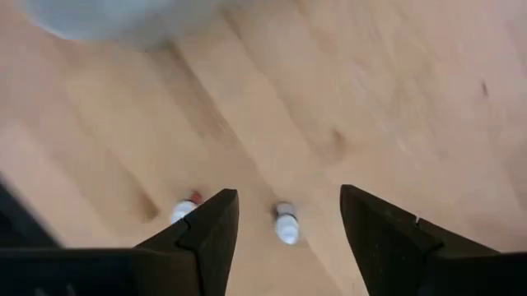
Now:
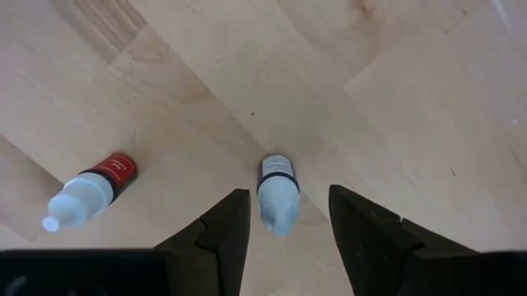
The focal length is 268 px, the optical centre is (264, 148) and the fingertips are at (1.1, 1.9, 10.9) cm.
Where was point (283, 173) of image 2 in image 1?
[291, 214]
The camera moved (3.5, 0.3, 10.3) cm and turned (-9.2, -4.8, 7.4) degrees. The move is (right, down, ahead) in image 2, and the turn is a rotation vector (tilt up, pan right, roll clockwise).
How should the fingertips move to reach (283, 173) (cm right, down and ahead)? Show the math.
Match in image 1: (291, 214)
Lens distortion: small
With the camera's turn undone = (291, 214) rotated by (9.2, 4.8, -7.4) degrees = (318, 165)
Parallax in x = 318 − 283 = 35 px
Pixels from centre = 318 − 264 = 54 px
Depth = (focal length × move right − pixels from centre × move ahead) ÷ parallax = (268 × 3.5 − 54 × 10.3) ÷ 35 = (938 − 556.2) ÷ 35 = 381.8 ÷ 35 = 10.9 cm
Right of the camera = (x − centre x) × depth ÷ focal length = (283 − 264) × 10.9 ÷ 268 = 0.8 cm
Down from the camera = (y − centre y) × depth ÷ focal length = (173 − 148) × 10.9 ÷ 268 = 1.0 cm
From the fingertips = (right, down, depth) − fingertips = (0.8, 1.0, 10.9) − (1.1, 1.9, 10.9) = (-0.3, -0.9, 0.0) cm
Between the fingers? yes
